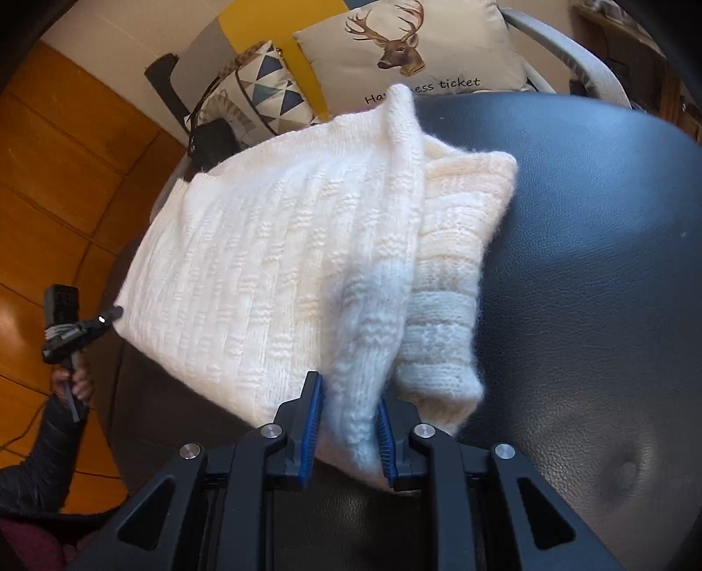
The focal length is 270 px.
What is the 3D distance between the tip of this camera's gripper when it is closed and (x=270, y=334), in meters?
0.047

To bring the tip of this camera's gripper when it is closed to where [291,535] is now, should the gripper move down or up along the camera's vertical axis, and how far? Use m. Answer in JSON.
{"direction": "down", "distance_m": 0.103}

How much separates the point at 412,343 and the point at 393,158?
0.106 meters

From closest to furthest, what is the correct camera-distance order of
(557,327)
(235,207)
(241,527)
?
(241,527), (557,327), (235,207)

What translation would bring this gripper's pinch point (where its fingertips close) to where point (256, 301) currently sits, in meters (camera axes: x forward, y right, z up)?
(0.019, -0.051, 0.040)

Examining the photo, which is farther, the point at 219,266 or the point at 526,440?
the point at 219,266

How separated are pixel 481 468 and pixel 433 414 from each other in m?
0.041

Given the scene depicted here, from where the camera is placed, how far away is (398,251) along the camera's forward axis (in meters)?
0.110

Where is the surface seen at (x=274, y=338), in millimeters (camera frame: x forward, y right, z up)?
(137, -37, -16)

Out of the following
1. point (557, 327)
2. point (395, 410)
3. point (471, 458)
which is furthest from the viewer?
point (557, 327)

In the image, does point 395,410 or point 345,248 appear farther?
point 345,248

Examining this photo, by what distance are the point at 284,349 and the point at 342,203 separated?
8.5 centimetres

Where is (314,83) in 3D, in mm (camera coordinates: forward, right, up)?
(553, -85, 618)

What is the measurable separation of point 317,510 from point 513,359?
13.1 centimetres

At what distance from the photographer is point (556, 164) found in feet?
0.410

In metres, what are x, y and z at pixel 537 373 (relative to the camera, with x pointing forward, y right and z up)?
(0.102, 0.091, -0.031)

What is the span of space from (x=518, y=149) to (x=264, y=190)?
0.194m

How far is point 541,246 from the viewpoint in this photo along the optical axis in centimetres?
12.0

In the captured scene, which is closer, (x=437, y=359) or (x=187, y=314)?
(x=437, y=359)

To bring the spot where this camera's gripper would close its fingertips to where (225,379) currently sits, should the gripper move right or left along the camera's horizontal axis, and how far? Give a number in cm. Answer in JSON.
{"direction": "left", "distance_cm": 7.0}

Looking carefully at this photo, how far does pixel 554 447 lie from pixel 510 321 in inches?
2.71

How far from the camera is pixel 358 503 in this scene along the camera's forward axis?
114 millimetres

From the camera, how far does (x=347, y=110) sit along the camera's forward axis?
544 mm

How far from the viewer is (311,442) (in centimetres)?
7.2

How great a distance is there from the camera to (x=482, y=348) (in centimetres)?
12.1

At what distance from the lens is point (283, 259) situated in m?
0.150

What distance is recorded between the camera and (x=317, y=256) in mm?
139
